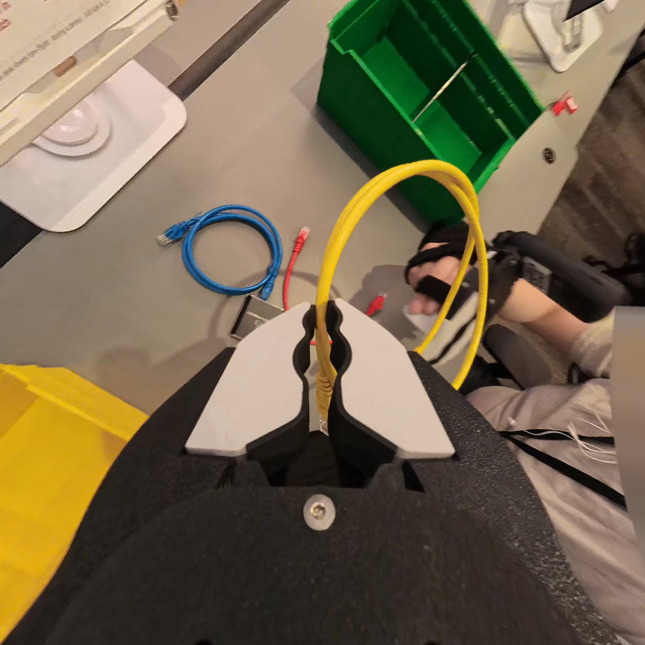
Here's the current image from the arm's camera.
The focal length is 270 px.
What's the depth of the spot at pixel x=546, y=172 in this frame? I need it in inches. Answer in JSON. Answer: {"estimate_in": 21.9}
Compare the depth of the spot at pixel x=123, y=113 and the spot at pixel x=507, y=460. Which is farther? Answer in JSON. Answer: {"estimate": "spot at pixel x=123, y=113"}
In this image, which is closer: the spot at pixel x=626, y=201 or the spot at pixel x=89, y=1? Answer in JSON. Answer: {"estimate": "spot at pixel x=89, y=1"}
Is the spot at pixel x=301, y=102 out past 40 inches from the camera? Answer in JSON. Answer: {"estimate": false}
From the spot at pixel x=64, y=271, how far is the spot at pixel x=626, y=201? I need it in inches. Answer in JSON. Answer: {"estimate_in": 110.7}
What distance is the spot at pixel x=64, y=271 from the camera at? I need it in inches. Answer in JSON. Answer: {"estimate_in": 12.1}
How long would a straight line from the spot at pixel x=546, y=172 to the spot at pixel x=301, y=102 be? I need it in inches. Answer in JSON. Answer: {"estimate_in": 20.3}
